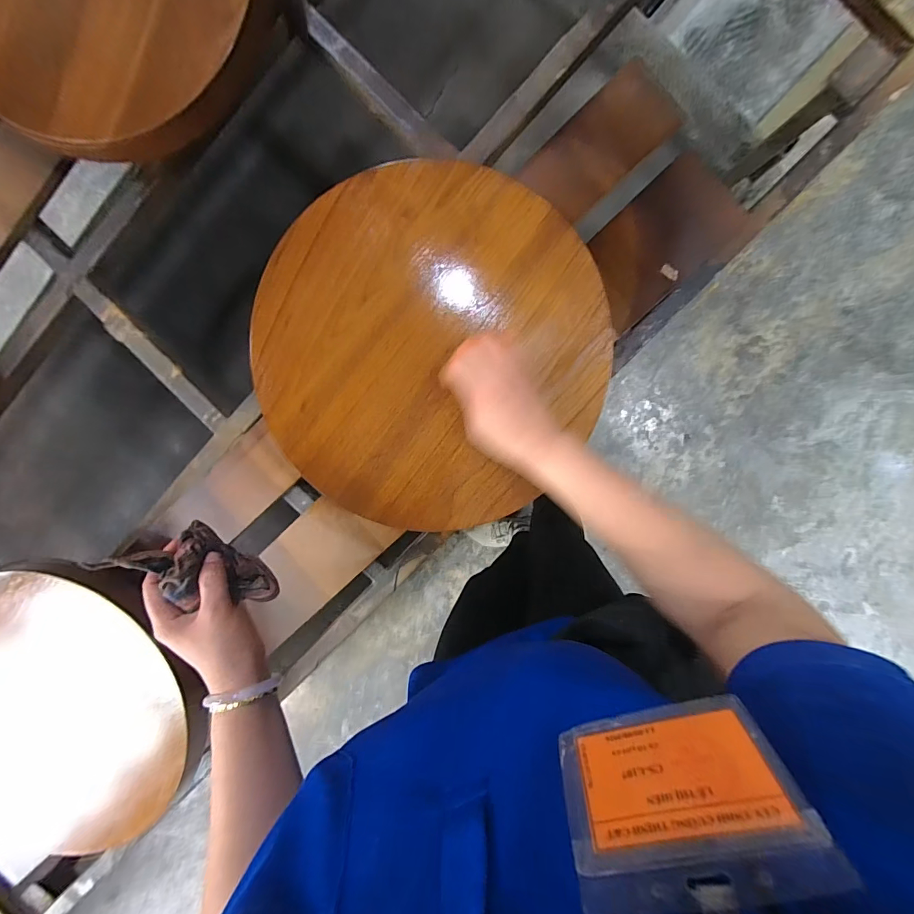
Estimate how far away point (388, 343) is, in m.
0.452
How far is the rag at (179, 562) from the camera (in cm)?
42.4
